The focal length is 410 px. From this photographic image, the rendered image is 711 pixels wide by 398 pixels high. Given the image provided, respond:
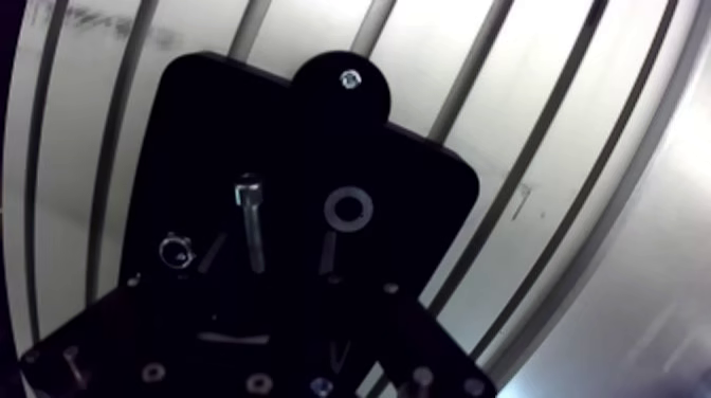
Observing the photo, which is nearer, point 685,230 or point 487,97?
point 487,97

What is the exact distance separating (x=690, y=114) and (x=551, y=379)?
0.699 feet

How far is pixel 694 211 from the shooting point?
210 mm

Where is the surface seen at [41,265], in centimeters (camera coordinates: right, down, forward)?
(-19.6, 3.5, 20.0)

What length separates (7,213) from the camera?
7.23 inches

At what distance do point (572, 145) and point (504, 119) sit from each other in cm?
4.7

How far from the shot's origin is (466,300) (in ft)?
0.764

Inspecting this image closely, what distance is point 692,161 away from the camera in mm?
195

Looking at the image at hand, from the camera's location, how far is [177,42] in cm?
16.0

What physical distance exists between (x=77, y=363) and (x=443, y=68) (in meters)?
0.182

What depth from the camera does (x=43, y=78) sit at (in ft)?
0.528

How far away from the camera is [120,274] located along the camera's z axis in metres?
0.186

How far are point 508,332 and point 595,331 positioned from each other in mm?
71

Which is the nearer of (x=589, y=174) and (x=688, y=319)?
(x=589, y=174)

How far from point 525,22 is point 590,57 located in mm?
44

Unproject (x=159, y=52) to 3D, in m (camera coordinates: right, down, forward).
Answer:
(-0.088, -0.072, 0.160)

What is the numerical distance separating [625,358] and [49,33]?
1.484ft

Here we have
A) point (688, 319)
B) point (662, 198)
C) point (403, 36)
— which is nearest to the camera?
point (403, 36)

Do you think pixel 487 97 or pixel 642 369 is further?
pixel 642 369

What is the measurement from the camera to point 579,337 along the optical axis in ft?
0.805

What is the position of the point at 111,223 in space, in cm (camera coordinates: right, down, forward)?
(-13.0, 0.8, 19.3)

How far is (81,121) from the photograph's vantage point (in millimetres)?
169

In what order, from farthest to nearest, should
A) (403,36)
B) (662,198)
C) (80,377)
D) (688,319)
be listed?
1. (688,319)
2. (662,198)
3. (403,36)
4. (80,377)
